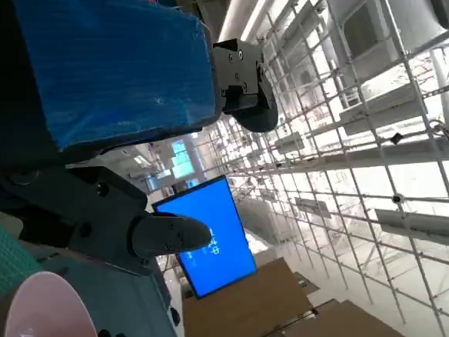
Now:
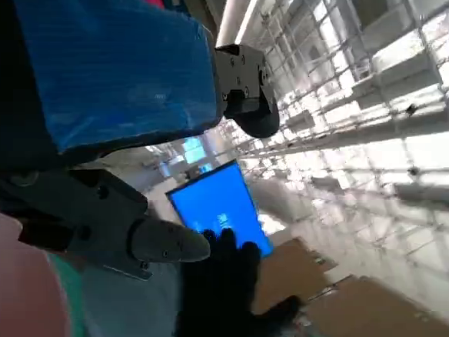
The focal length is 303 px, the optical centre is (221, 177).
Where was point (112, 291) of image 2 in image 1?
[90, 303]
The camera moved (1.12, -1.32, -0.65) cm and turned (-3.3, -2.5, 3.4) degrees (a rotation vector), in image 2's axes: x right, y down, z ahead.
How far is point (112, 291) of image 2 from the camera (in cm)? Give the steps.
In image 1: (90, 303)
Lens distortion: small
With the camera's turn undone = (90, 303) rotated by (3.3, 2.5, -3.4) degrees = (115, 288)
Parallax in x = 115 - 112 = 3 px, too small to triangulate
Estimated depth ≈ 112.9 cm
